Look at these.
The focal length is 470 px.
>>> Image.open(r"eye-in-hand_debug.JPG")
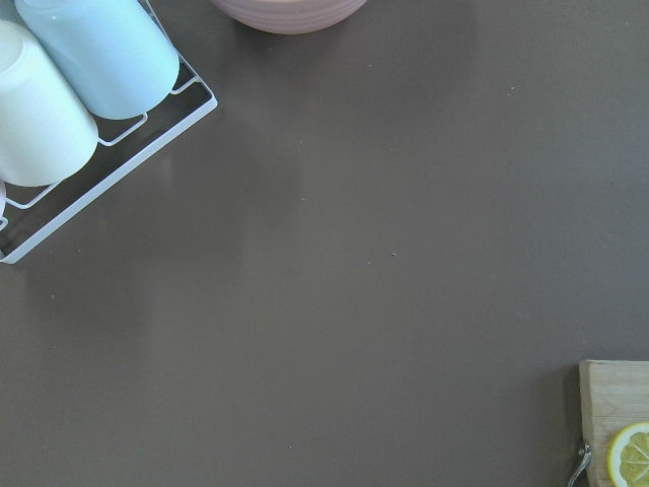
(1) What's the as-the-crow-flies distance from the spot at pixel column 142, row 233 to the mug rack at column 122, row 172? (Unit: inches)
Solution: 2.2 inches
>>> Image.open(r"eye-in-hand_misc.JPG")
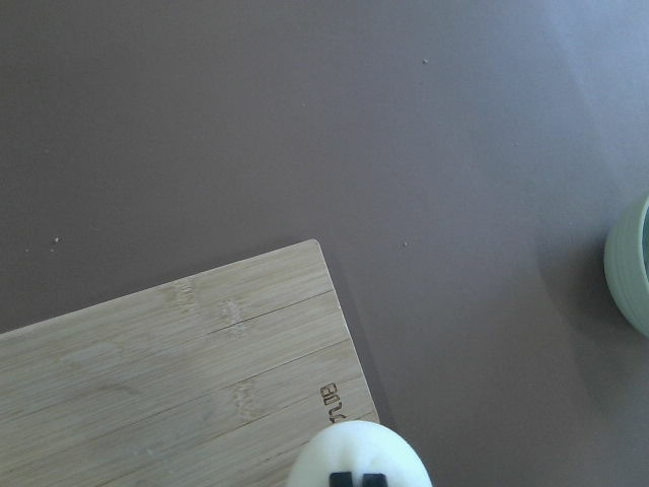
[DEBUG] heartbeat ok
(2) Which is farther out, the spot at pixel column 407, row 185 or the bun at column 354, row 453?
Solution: The spot at pixel column 407, row 185
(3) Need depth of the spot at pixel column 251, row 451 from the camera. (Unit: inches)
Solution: 10.2 inches
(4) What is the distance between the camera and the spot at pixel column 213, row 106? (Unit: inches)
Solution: 11.9 inches
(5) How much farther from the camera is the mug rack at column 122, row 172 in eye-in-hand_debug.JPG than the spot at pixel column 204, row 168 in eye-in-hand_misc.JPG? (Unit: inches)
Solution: 4.3 inches
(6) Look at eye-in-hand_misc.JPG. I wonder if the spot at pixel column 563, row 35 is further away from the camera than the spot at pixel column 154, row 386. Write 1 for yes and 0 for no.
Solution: 1
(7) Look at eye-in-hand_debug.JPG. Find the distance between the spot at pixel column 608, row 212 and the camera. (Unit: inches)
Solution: 15.6 inches
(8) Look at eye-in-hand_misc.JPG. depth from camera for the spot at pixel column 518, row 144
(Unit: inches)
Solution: 14.6 inches
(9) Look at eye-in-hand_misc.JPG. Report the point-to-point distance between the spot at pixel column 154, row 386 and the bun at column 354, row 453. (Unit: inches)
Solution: 5.5 inches
